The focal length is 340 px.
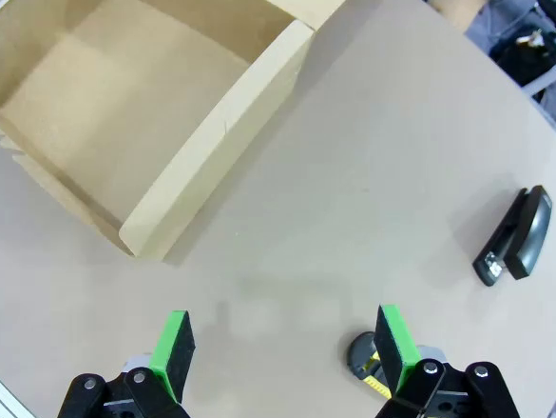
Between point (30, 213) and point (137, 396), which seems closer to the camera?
point (137, 396)

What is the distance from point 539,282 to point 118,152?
44.1cm

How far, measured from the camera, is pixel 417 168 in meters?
0.295

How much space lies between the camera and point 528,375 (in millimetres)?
280

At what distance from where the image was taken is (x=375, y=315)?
26.6cm

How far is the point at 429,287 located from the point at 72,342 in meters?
0.303

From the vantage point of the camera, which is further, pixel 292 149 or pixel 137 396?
pixel 292 149

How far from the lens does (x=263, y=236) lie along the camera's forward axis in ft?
0.867

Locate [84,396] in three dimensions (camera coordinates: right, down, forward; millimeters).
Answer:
(-57, 55, 80)

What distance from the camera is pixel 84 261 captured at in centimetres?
24.0

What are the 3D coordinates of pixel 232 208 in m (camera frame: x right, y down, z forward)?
(-0.035, -0.001, 0.264)

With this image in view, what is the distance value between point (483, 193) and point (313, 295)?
20.1 centimetres

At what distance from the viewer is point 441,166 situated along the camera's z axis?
0.983ft

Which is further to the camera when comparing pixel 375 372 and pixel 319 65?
pixel 319 65

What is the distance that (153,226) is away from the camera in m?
0.169

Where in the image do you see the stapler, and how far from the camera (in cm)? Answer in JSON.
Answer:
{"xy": [516, 236], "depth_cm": 25.9}

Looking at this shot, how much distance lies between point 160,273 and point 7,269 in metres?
0.143

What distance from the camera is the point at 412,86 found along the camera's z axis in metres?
0.311
